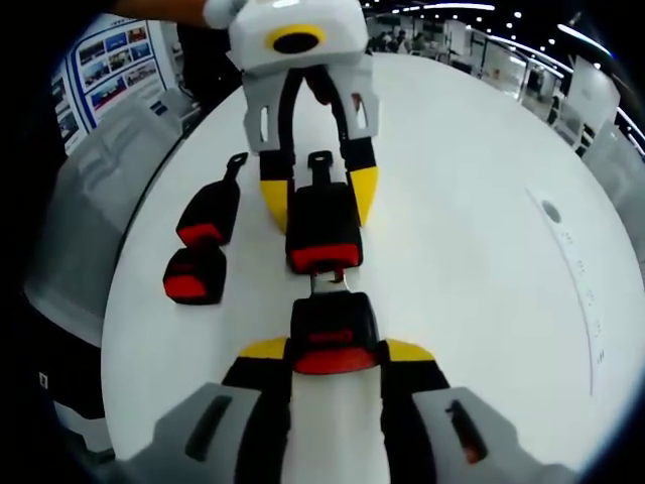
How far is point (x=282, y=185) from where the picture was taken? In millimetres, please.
The camera is separated from point (x=282, y=185) by 146 mm.
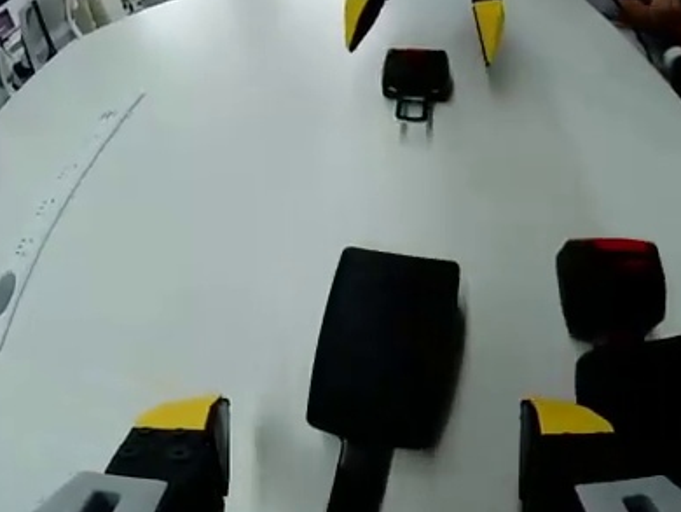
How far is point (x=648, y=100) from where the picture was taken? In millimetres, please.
The camera is separated from point (x=648, y=100) by 226 mm.
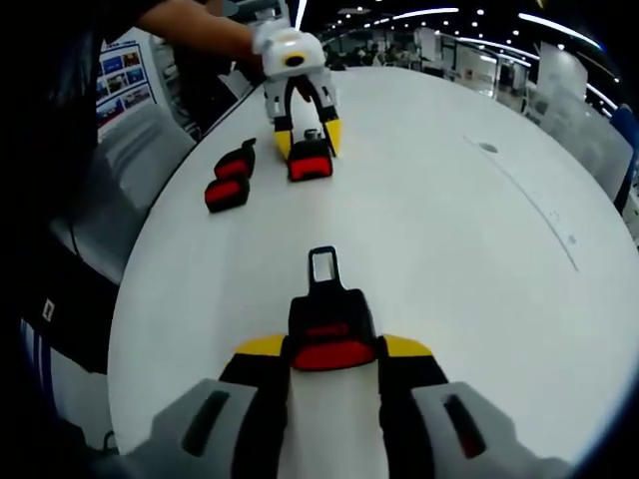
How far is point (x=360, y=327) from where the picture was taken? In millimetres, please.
The camera is separated from point (x=360, y=327) by 105 mm.
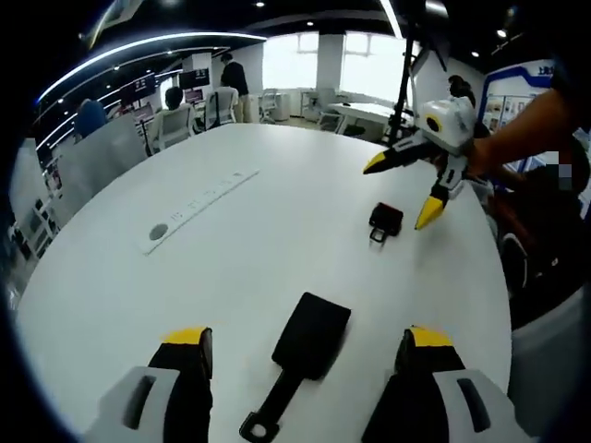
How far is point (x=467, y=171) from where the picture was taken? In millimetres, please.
The camera is separated from point (x=467, y=171) by 199 mm.
